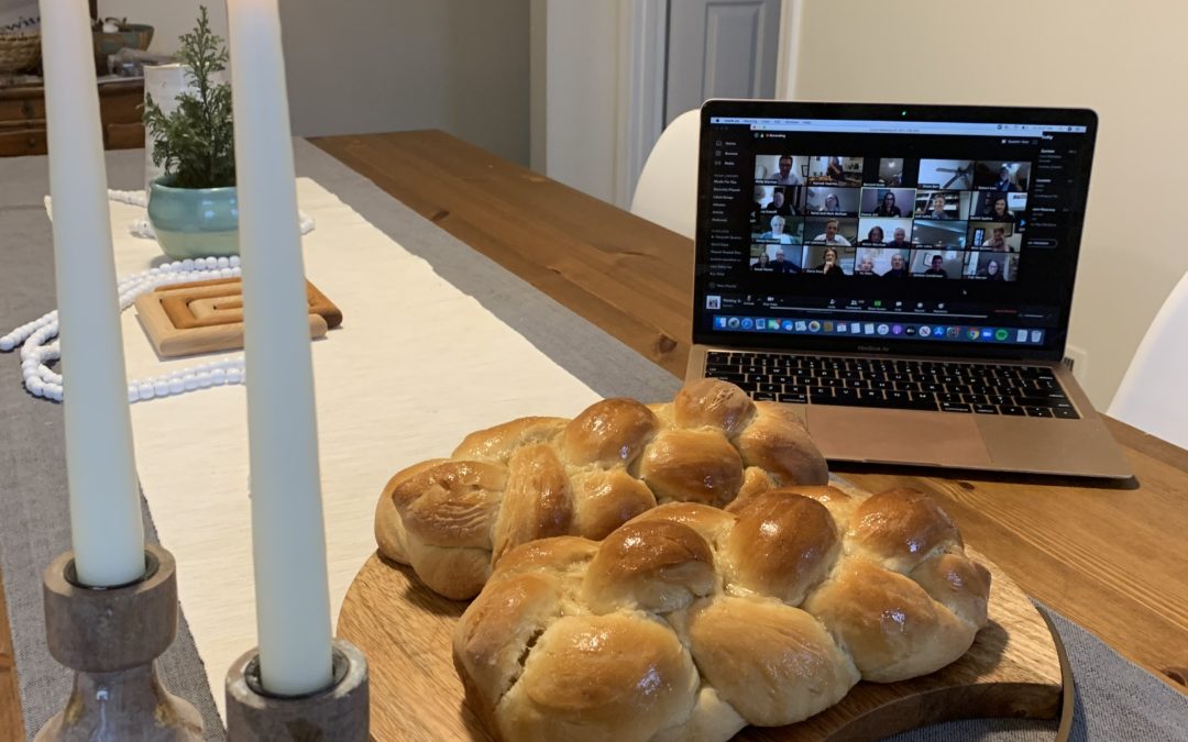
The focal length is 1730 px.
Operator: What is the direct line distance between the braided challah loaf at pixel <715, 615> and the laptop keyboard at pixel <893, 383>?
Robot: 1.4 ft
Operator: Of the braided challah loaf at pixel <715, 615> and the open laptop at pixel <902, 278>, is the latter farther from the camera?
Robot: yes
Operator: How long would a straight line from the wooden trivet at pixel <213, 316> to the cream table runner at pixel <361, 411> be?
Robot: 0.6 ft
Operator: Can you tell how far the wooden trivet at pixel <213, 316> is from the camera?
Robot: 4.4 ft
